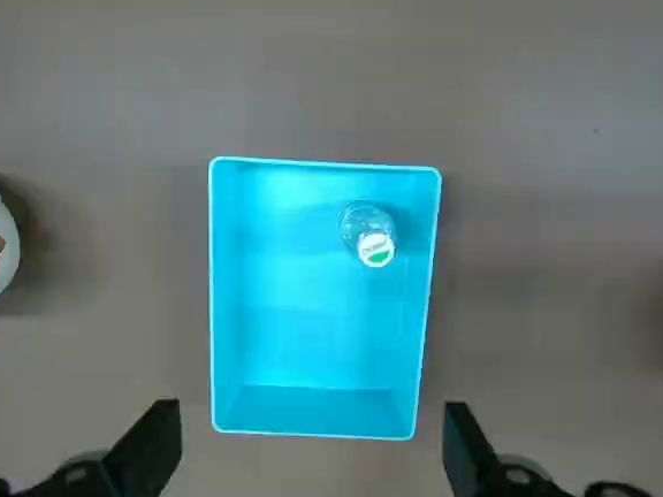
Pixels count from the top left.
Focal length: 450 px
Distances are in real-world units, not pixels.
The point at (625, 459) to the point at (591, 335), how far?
roughly 0.210 m
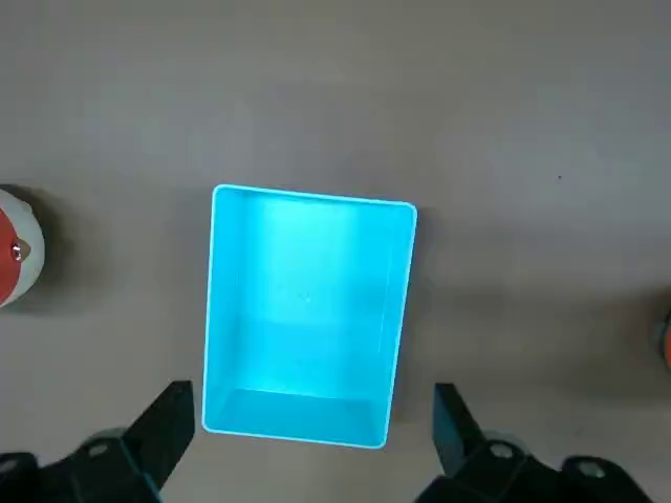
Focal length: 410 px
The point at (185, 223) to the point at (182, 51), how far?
roughly 0.232 m
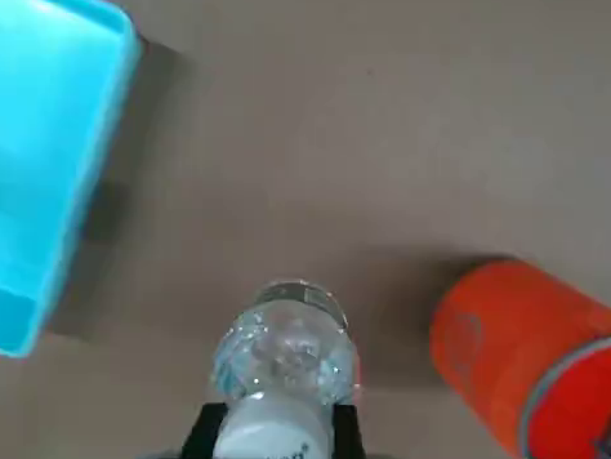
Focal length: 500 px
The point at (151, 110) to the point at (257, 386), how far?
roughly 0.422 m
